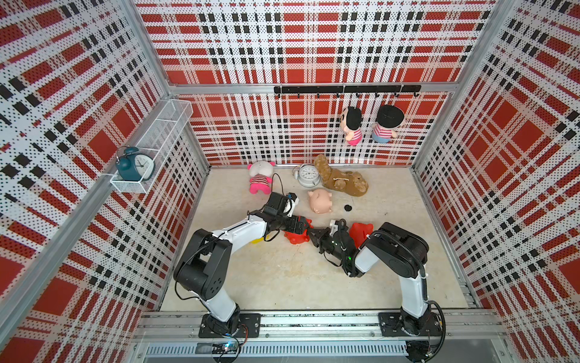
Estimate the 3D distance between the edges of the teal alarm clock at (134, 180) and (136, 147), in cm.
10.4
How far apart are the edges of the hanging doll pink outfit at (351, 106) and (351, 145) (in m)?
0.165
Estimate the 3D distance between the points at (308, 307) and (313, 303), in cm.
2.1
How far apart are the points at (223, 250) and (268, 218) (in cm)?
22.5
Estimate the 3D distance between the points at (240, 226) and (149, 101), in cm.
63.5
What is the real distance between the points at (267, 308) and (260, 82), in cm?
87.6
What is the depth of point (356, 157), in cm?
127.8
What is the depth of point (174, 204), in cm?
98.5
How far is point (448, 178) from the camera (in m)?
1.016
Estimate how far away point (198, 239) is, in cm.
48.8
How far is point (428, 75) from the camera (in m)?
0.898
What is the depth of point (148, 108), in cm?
82.2
